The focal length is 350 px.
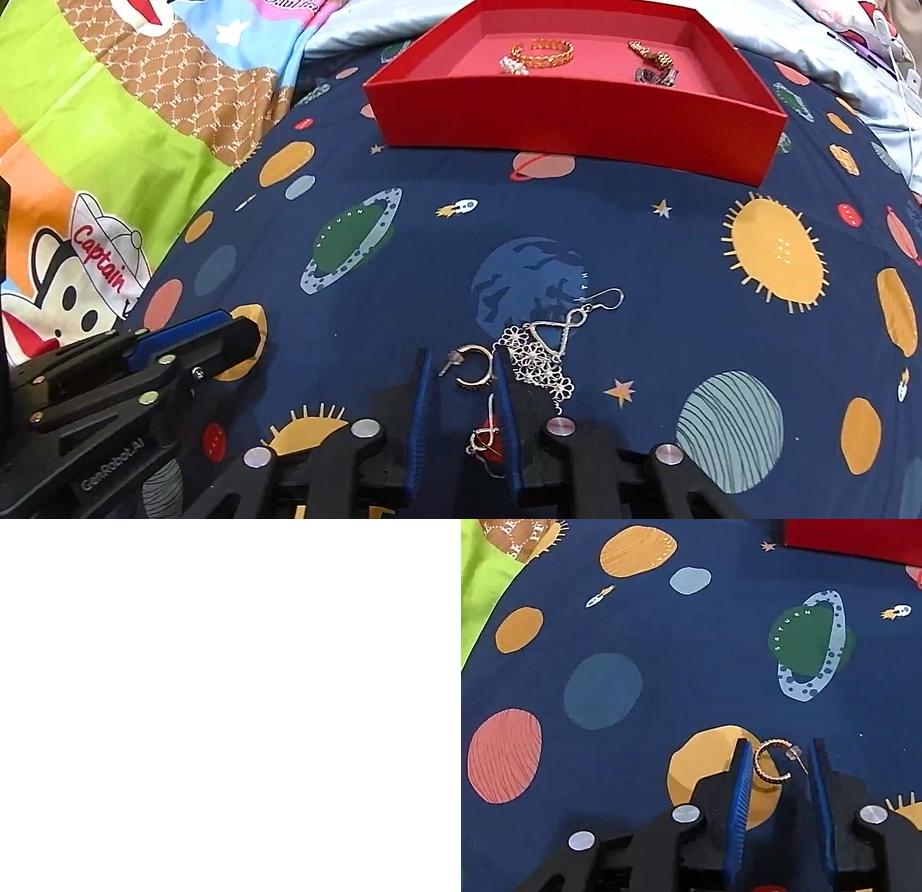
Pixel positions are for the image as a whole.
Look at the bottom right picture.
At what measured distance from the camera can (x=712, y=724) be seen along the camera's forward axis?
15.5 centimetres

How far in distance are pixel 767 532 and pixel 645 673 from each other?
0.457 ft

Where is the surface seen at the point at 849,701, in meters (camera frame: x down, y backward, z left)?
(-0.001, -0.153, -0.074)

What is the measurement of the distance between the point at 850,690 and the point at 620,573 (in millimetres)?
154

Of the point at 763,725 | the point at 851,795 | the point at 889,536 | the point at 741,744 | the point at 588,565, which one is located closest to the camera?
the point at 851,795

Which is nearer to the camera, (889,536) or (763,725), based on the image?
(763,725)

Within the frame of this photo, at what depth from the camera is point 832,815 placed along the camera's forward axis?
0.257ft

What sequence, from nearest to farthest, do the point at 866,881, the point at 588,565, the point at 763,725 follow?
the point at 866,881, the point at 763,725, the point at 588,565

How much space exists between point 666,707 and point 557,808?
0.07 m

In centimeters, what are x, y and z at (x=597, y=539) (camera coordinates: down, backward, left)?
(-11.7, -23.0, 7.5)

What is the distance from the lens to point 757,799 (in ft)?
0.45

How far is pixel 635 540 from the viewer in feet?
0.73

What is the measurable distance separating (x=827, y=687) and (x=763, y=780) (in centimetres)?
5.6

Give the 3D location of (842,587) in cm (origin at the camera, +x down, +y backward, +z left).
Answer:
(-7.2, -18.8, -9.0)

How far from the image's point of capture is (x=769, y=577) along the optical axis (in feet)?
0.64

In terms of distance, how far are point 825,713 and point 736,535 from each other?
0.466ft

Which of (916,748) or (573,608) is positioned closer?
(916,748)

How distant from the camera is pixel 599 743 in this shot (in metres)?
0.15

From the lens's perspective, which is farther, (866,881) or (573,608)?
(573,608)

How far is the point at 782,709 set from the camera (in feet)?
0.51

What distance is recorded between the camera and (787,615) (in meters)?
0.18

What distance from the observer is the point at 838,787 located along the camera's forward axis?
0.09 meters

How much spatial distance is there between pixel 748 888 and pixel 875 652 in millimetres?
134
